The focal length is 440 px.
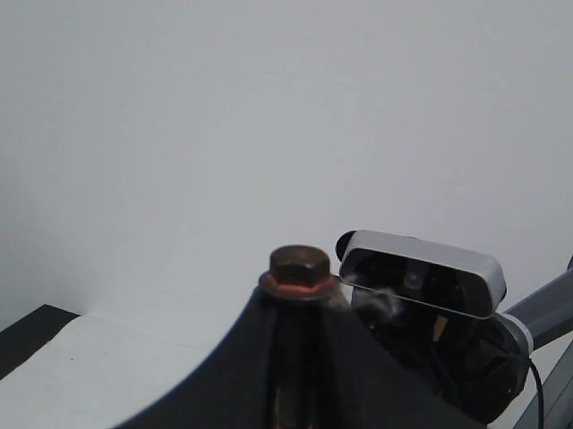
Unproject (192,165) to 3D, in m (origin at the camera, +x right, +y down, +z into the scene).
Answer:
(-0.135, -0.042, 0.632)

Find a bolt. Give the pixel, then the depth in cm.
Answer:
(299, 268), 10.2 cm

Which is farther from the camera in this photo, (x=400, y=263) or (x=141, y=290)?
(x=141, y=290)

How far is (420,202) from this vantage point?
583 mm

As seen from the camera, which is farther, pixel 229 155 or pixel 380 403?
pixel 229 155

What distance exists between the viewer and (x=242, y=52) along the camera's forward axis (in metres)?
0.560

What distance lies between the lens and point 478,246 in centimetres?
58.8

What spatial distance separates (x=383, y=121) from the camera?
55.8 centimetres

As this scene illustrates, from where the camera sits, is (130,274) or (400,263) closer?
(400,263)

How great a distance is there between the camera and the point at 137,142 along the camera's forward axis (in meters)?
0.636

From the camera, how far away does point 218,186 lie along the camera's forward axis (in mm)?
636

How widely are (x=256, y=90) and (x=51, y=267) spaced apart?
465 mm

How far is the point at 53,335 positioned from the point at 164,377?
19.1 cm

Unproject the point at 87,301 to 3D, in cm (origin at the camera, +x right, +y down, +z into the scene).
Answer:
(-33.5, 17.9, 74.7)

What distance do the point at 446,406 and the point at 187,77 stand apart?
57.5cm

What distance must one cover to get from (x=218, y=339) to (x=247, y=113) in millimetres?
375

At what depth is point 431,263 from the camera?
20.3 cm

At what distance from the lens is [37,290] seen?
761 millimetres
